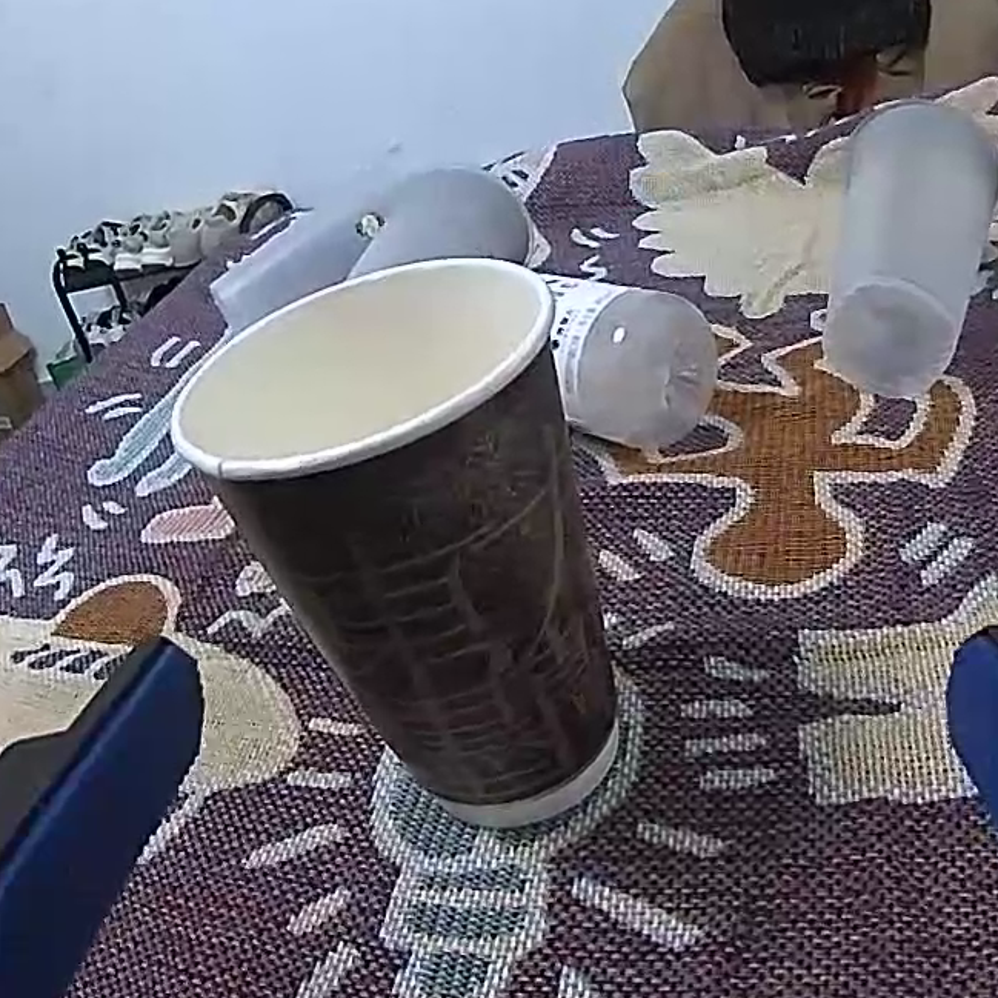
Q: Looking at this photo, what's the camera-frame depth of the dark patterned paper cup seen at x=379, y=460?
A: That's 6.5 inches.
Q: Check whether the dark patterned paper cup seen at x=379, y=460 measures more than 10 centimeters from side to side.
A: Nope
